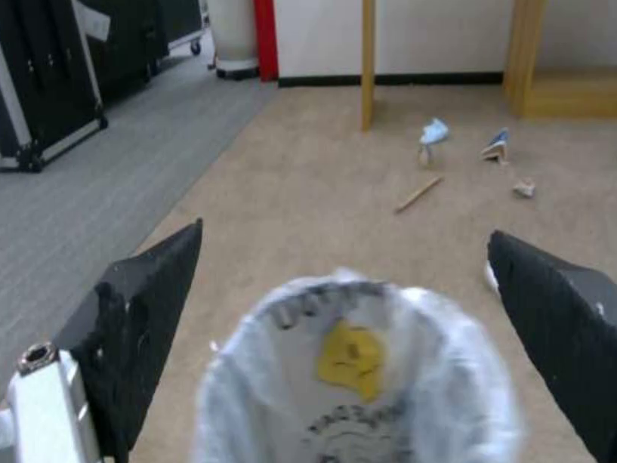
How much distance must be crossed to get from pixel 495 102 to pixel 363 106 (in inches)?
26.64

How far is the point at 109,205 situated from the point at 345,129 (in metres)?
0.94

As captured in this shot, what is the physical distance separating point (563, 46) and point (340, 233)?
5.188ft

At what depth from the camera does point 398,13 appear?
1.95 m

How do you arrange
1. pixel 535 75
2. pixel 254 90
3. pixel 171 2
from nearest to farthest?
pixel 535 75 < pixel 254 90 < pixel 171 2

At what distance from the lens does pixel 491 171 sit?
1192 mm

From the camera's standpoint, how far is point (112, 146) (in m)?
1.70

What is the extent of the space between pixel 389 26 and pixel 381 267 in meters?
1.44

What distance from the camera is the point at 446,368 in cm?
32.1

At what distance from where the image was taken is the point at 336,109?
182.2cm

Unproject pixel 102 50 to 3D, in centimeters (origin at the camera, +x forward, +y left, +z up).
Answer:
(199.5, 110.2, 72.8)

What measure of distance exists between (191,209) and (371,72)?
836 mm

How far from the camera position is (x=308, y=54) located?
2.10m

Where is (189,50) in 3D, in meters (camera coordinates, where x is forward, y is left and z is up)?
(3.336, 1.065, 1.213)

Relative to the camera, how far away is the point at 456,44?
1922 mm

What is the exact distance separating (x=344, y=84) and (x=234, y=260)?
1414 mm

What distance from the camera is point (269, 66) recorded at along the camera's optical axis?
2.30 meters

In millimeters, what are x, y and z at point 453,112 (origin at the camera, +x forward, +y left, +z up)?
(1646, -656, 401)

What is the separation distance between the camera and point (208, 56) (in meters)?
3.19

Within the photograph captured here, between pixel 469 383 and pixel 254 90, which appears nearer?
pixel 469 383

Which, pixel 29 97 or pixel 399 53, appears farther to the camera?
pixel 399 53

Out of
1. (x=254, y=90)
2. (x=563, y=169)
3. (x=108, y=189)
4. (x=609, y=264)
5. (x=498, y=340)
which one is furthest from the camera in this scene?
(x=254, y=90)

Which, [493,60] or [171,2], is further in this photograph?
[171,2]
